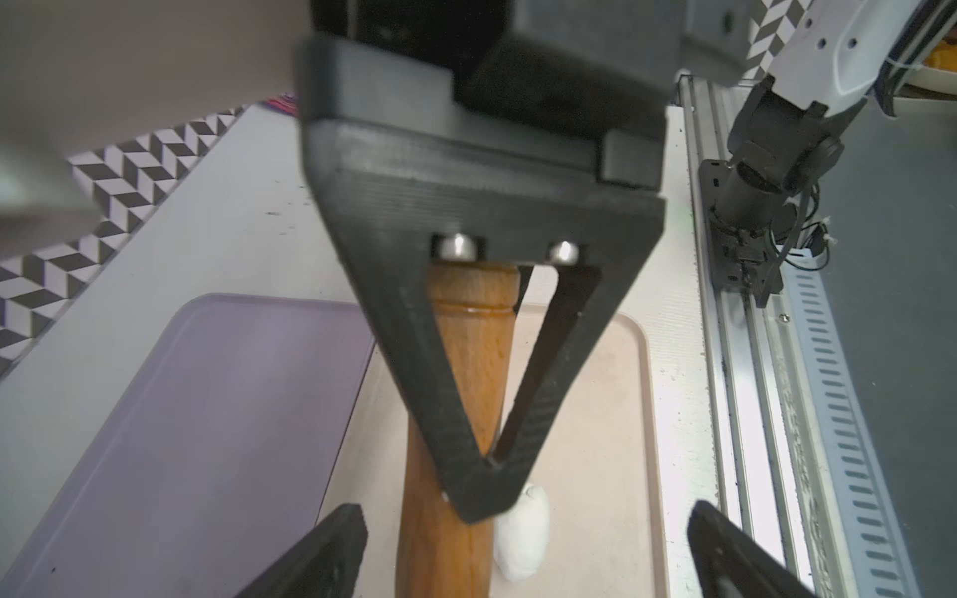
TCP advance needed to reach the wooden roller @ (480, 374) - 0.6 cm
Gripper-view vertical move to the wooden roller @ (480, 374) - up
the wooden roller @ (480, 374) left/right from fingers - left by 0.2 cm
